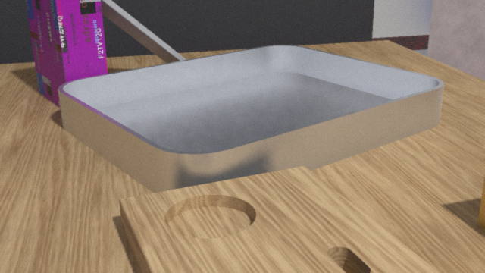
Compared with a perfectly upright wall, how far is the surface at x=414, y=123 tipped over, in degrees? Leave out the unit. 0
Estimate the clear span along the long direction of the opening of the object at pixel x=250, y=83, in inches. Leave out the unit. 8.9
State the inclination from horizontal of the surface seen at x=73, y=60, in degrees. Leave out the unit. 90
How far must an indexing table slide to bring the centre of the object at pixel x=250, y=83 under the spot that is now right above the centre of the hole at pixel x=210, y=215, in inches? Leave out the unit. 6.9
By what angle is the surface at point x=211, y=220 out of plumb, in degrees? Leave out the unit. 90
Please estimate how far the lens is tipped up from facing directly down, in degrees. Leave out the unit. 69
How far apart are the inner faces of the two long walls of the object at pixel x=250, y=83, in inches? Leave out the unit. 7.2
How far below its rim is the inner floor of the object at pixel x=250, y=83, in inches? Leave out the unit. 1.0
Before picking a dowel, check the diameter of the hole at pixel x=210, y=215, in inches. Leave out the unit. 1.6
